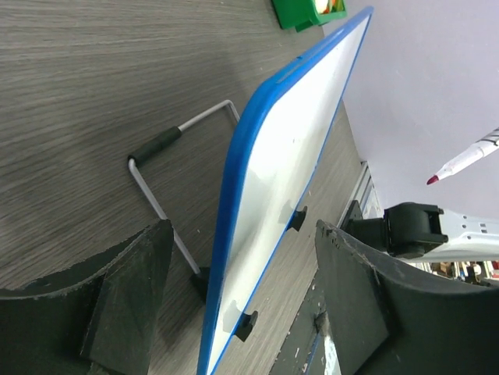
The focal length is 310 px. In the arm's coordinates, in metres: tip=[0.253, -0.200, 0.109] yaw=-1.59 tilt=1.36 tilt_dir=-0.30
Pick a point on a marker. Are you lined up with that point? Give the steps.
Marker: at (487, 144)
Where the gripper would land if lowered vertically: (243, 226)
Error right in the picture ≈ 0.099 m
Error up in the picture ≈ 0.052 m
Picture right, in the arm's axes = (cos(yaw), sin(yaw)) = (cos(-1.59), sin(-1.59)) = (-0.019, -1.000)
Picture up, in the arm's axes = (-sin(yaw), cos(yaw)) = (1.000, -0.019)
Move = error right × picture right + error up × picture up = 0.099 × (-0.019, -1.000) + 0.052 × (1.000, -0.019) = (0.050, -0.100) m
New position = tip + move = (0.253, -0.200) + (0.050, -0.100) = (0.303, -0.300) m
Length of the move = √(0.050² + (-0.100)²) = 0.112 m
Lined up (within 0.02 m)? 0.112 ≥ 0.02, so no
